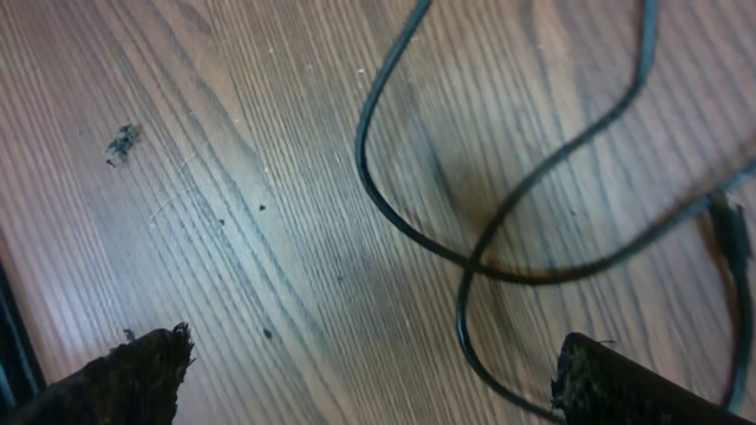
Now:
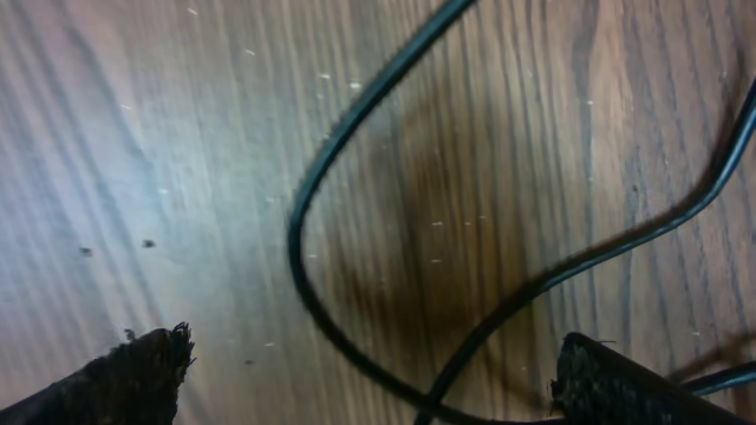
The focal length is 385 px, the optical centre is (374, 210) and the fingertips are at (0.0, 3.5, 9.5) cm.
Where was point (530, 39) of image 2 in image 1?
[491, 16]
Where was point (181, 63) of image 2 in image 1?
[266, 83]
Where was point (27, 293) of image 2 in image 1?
[187, 260]
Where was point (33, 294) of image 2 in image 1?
[191, 260]
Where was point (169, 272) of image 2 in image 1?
[277, 224]
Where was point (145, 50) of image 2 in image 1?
[244, 81]
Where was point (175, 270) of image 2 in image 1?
[281, 222]
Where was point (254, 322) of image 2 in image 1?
[341, 248]
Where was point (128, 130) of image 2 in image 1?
[239, 135]
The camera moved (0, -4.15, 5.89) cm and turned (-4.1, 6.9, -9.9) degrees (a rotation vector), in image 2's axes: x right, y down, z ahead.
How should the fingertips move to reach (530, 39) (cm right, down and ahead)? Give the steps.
Same point in image 1: (491, 16)
Lens distortion: small
With the camera's turn undone = (491, 16) rotated by (4.1, -6.9, 9.9) degrees = (479, 7)
Parallax in x = 479 - 530 = -51 px
Pixels from centre = 479 - 374 = 105 px
Depth = (focal length · move right - pixels from centre · move ahead) / parallax = (385 · 0 - 105 · 5.89) / (-51) = (0 - 618.45) / (-51) = -618.45 / (-51) = 12.1 cm
Right of the camera = (x - centre x) · depth / focal length = (530 - 374) · 12.1 / 385 = 4.9 cm
Down from the camera = (y - centre y) · depth / focal length = (39 - 210) · 12.1 / 385 = -5.4 cm
From the fingertips = (right, down, depth) - fingertips = (4.9, -5.4, 12.1) - (0.0, 3.5, 9.5) = (4.9, -8.9, 2.6) cm
Between the fingers? no
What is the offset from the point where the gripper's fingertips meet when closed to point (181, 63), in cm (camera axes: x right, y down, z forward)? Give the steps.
Same point in image 1: (266, 83)
Lens distortion: small
With the camera's turn undone = (266, 83) rotated by (4.1, -6.9, 9.9) degrees = (238, 24)
Parallax in x = 238 - 181 = 57 px
Pixels from centre = 238 - 374 = -136 px
Depth = (focal length · move right - pixels from centre · move ahead) / parallax = (385 · 0 - (-136) · 5.89) / 57 = (0 - (-801.04)) / 57 = 801.04 / 57 = 14.1 cm
Right of the camera ≈ -7.2 cm
Down from the camera ≈ -5.5 cm
From the fingertips = (right, down, depth) - fingertips = (-7.2, -5.5, 14.1) - (0.0, 3.5, 9.5) = (-7.2, -9.0, 4.6) cm
Between the fingers? no
